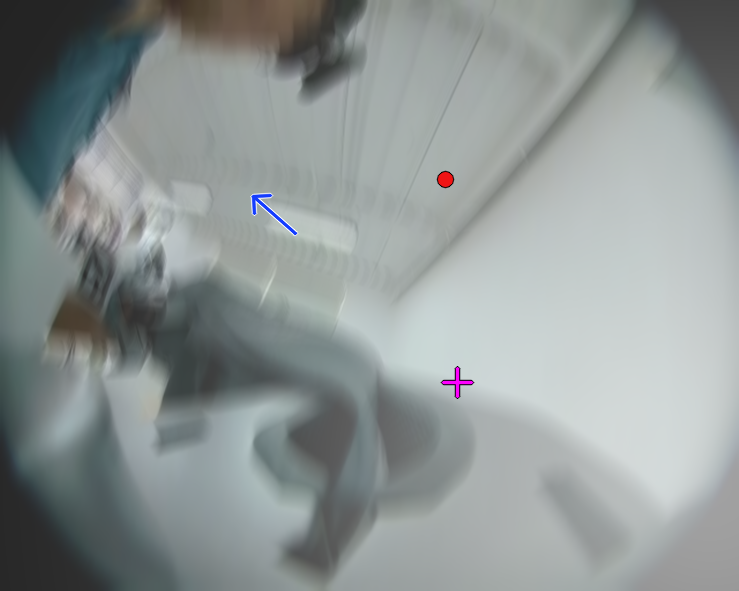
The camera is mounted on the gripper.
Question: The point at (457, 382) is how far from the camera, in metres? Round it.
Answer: 1.1 m

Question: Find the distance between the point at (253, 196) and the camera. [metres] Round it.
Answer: 2.1 m

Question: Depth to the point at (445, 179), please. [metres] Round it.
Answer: 1.3 m

